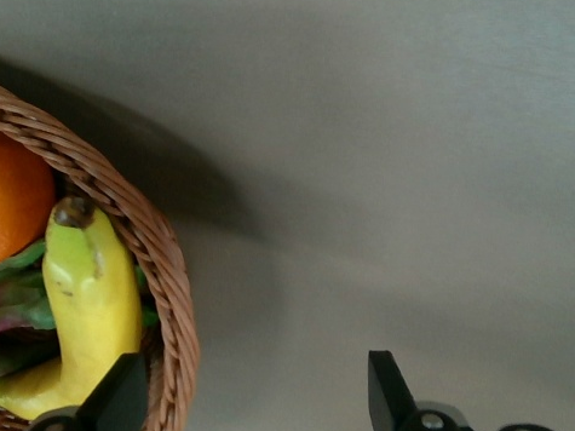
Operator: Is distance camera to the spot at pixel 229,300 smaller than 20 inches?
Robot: yes
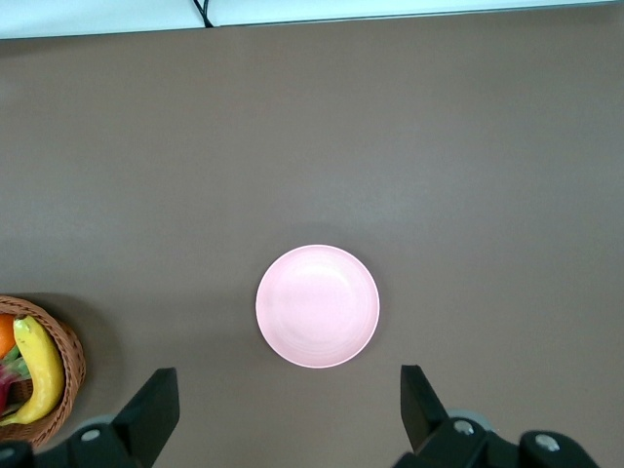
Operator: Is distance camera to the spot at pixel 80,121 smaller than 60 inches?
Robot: yes
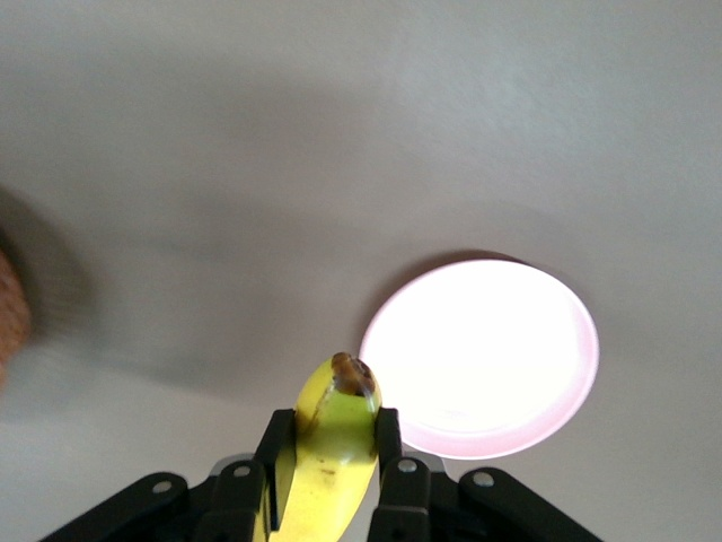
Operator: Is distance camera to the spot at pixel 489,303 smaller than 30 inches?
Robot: yes
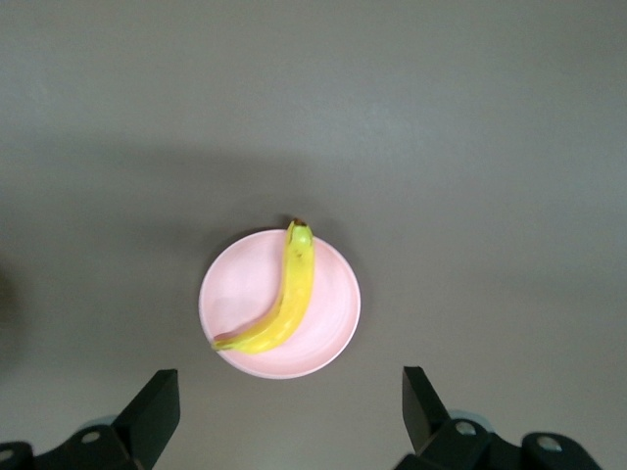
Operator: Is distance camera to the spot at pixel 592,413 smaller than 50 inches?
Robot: yes
